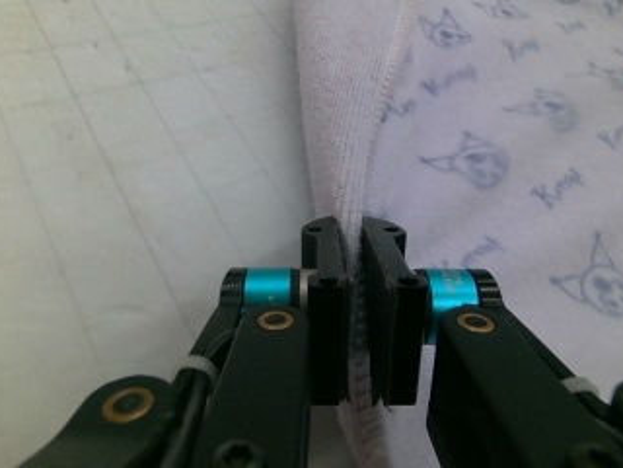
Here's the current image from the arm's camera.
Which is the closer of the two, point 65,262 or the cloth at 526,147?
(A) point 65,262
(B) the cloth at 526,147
A
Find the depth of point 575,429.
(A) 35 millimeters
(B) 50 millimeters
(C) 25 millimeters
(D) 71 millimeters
B
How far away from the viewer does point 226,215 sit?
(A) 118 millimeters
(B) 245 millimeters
A
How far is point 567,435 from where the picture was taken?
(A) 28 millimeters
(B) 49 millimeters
B
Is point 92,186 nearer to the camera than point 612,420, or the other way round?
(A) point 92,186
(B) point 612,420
B
